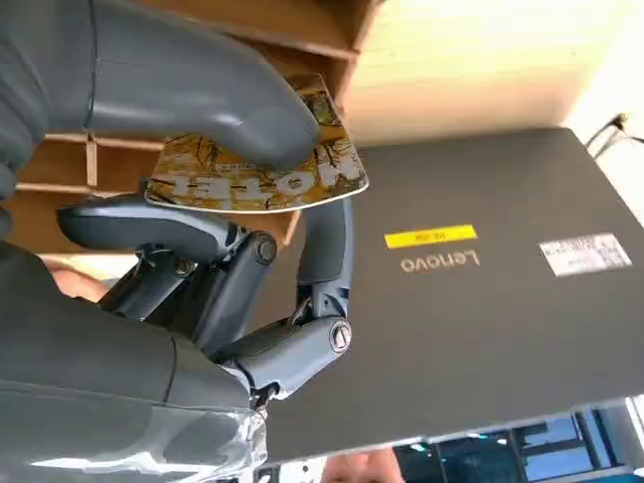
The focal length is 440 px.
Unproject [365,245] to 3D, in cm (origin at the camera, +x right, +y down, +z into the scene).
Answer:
(3.4, 0.3, 34.5)

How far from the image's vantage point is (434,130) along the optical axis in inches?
16.03

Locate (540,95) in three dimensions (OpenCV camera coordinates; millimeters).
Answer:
(191, -128, 384)

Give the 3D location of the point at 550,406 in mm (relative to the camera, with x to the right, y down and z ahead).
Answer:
(144, 104, 276)

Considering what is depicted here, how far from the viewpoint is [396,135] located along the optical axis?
0.405m

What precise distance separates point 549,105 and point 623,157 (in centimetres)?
16.7

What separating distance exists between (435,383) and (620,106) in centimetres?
34.0

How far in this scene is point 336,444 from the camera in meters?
0.260

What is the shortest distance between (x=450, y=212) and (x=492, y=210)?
3.6 centimetres

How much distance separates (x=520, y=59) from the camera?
13.26 inches

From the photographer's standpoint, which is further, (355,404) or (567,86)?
(567,86)

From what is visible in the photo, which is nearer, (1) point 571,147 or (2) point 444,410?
(2) point 444,410

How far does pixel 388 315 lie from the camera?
12.24 inches

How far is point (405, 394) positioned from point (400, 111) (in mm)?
229

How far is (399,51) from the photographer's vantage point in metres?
0.308

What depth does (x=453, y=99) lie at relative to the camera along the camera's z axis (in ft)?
1.207

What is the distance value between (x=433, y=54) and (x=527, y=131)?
0.546 feet

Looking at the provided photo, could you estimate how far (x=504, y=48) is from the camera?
323 millimetres

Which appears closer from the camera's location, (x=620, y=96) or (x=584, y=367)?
(x=584, y=367)

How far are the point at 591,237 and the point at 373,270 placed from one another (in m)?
0.180

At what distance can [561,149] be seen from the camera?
413mm
